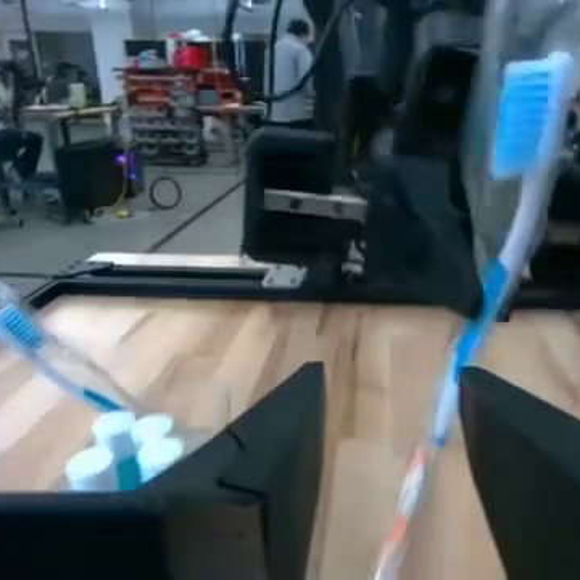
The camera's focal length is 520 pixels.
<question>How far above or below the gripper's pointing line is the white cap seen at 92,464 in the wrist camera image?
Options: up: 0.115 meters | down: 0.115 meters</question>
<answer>down: 0.115 meters</answer>
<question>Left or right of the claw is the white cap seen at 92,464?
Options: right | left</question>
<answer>left</answer>
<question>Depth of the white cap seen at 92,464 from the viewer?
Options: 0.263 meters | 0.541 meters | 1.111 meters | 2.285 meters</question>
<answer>0.263 meters</answer>
